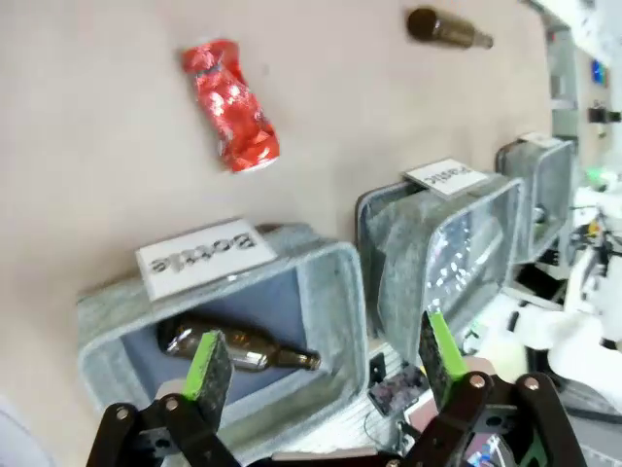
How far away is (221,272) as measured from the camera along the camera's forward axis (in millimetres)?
282

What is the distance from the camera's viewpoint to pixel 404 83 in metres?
0.437

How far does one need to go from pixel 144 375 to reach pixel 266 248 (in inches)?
7.56

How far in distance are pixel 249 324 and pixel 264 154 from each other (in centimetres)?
19.1

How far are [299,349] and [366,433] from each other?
588 millimetres

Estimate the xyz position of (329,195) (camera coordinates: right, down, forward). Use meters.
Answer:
(0.021, -0.051, 0.412)

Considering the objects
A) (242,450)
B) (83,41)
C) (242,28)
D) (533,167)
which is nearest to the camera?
(83,41)

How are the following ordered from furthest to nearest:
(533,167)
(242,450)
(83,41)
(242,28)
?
1. (533,167)
2. (242,450)
3. (242,28)
4. (83,41)

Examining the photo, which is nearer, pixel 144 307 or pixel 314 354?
pixel 144 307

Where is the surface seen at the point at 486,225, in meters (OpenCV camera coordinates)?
(0.311, -0.024, 0.577)

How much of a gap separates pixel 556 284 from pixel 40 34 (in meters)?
2.647

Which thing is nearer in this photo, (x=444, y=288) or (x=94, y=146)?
(x=94, y=146)

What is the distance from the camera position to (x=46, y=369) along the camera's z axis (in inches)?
10.48

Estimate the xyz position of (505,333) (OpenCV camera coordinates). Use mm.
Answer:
(519, 253, 824)

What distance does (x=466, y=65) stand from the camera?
19.95 inches

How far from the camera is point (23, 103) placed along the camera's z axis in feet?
0.696

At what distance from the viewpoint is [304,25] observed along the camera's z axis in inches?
13.33

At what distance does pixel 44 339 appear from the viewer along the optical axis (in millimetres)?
262

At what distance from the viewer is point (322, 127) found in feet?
1.261

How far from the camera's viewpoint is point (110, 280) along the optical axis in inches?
11.57

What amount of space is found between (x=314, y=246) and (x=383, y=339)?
0.237 m

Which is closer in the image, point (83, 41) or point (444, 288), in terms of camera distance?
point (83, 41)

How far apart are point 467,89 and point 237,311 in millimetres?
500
